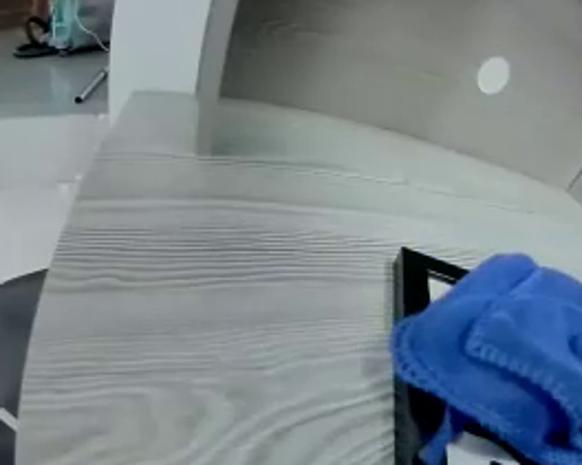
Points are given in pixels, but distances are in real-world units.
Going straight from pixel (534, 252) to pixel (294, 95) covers 0.285 m.
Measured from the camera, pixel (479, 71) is 0.368 m away.
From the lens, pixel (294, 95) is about 0.361 m away.
